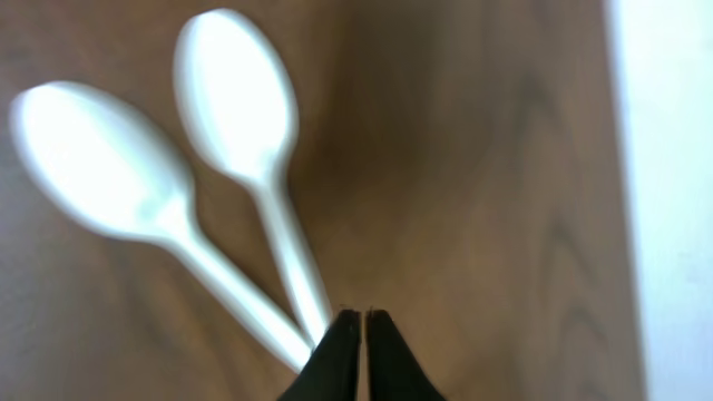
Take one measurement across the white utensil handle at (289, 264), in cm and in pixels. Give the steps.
Actual size ≈ 1.7 cm
Endpoints: (278, 269), (310, 256)
Size in the image = √((310 − 278)² + (269 − 256)²) = 35 px
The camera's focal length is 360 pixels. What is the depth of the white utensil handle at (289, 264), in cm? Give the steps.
Depth = focal length × actual size / size in the image = 360 × 1.7 / 35 = 17.5 cm
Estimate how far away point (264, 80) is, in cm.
14.9
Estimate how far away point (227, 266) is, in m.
0.16
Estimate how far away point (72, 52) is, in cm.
12.2
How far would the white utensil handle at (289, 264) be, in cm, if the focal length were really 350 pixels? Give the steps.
Depth = focal length × actual size / size in the image = 350 × 1.7 / 35 = 17.0 cm
